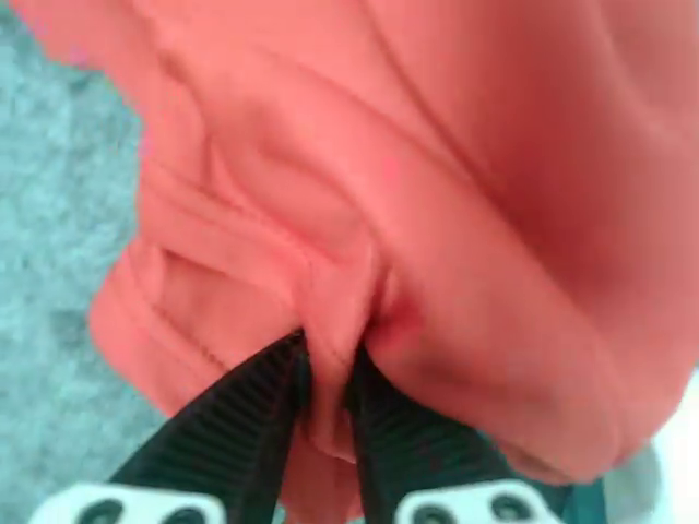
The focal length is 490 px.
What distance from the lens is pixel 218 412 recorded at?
0.096 m

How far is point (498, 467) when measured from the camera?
0.085 metres

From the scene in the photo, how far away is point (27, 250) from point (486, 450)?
105mm

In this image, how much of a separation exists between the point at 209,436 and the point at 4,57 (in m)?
0.090

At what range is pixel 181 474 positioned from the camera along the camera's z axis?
81 millimetres

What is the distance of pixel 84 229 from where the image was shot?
0.112 meters

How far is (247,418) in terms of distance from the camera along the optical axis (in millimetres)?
95

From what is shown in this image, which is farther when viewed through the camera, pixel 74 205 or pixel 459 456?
pixel 74 205

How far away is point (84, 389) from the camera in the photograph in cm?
11.7

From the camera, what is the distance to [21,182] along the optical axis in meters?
0.108

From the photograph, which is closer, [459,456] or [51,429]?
[459,456]

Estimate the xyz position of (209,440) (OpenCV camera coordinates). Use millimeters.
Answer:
(-27, 32, 89)

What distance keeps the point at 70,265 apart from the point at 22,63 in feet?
0.145

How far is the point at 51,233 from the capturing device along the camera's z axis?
0.110 metres

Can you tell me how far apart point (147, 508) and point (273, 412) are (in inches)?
1.22

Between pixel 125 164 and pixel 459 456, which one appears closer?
pixel 459 456

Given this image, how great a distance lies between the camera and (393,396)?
4.15 inches

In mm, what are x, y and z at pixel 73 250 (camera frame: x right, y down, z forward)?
(-65, -3, 112)

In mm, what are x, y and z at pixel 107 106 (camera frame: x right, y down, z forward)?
(-55, -34, 108)
